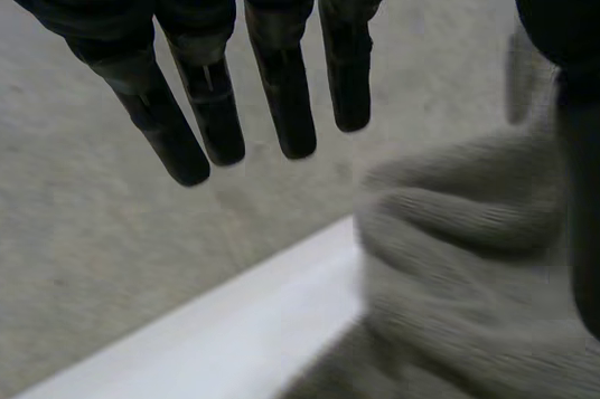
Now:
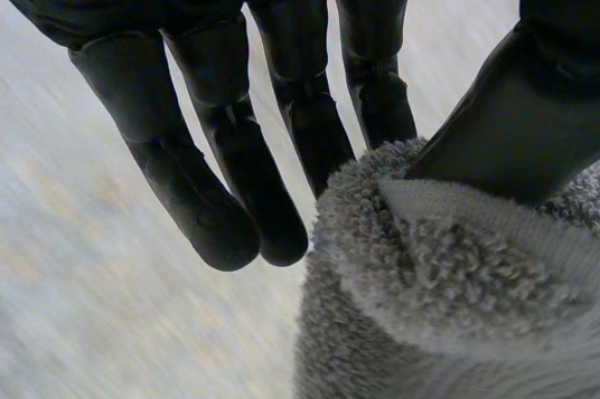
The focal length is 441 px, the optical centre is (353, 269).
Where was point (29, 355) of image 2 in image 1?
out of view
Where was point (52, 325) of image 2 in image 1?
out of view
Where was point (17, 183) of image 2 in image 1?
out of view
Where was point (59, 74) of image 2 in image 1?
out of view
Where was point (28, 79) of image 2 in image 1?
out of view
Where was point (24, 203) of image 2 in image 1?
out of view
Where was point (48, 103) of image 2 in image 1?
out of view
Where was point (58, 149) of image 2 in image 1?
out of view
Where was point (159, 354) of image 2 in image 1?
out of view
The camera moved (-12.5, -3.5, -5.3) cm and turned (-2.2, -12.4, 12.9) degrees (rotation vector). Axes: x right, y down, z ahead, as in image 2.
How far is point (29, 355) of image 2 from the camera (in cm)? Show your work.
Same point in image 1: out of view, so can't triangulate
Estimated depth: about 56.6 cm
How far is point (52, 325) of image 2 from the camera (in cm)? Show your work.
Same point in image 1: out of view, so can't triangulate
Estimated depth: about 57.0 cm
